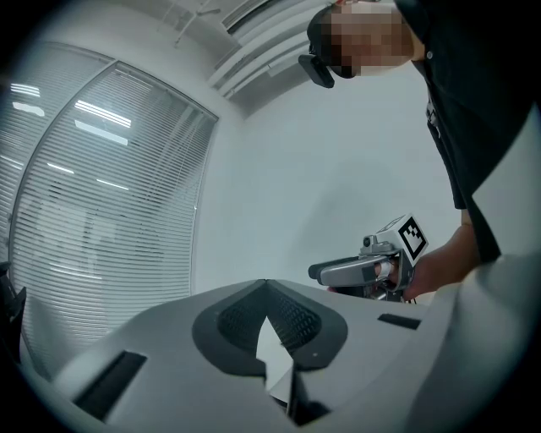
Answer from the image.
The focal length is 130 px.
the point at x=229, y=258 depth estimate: 92.1 centimeters.
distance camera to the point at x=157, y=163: 59.5 centimeters.
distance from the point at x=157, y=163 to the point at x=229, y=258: 81.3 centimeters.
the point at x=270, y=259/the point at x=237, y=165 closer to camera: The point at x=270, y=259.
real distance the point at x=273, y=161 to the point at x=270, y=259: 67.6 centimeters.
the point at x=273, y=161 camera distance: 88.3 centimeters.
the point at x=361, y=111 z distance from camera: 57.8 centimeters.
